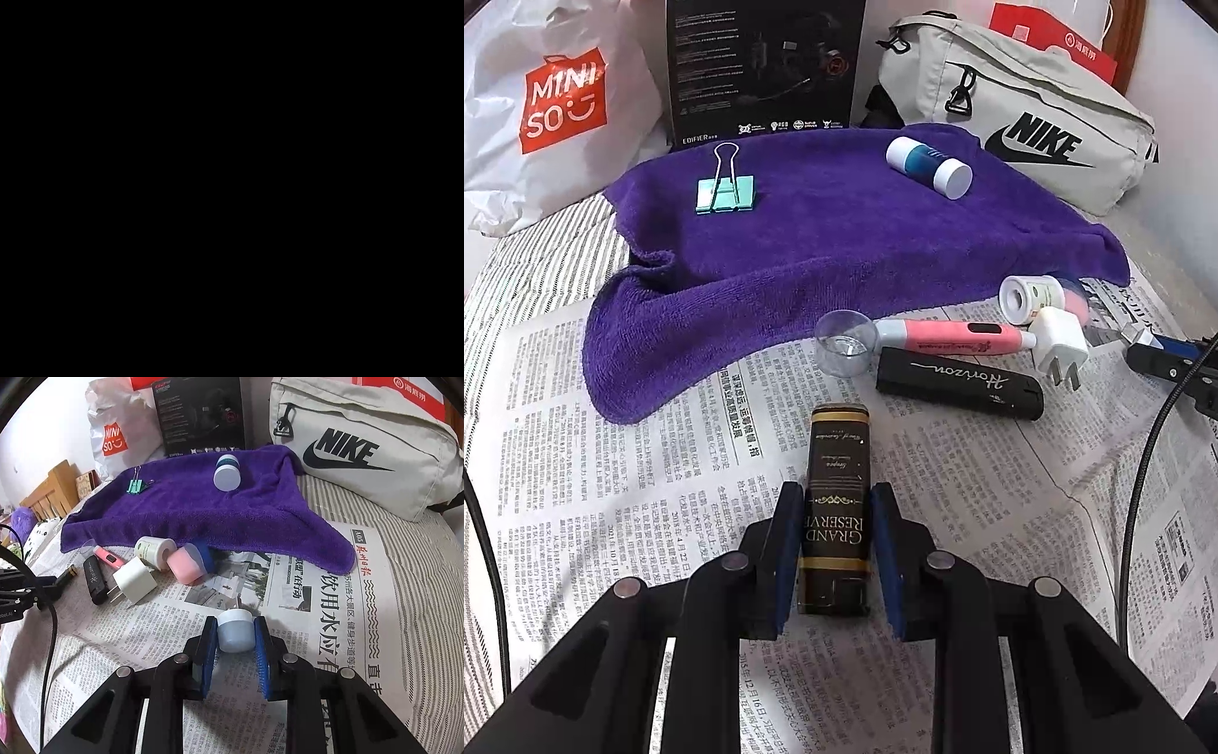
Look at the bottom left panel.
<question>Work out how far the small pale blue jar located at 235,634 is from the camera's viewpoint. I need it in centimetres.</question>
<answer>10.3 centimetres.</answer>
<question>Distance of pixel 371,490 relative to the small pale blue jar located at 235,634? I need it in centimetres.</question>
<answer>27.4 centimetres.</answer>
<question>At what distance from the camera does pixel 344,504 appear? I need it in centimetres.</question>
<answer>22.0 centimetres.</answer>
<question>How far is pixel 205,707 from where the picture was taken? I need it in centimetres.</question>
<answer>8.7 centimetres.</answer>
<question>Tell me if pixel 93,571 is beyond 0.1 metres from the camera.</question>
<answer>Yes.</answer>
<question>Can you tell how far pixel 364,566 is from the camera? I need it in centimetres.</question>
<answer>14.1 centimetres.</answer>
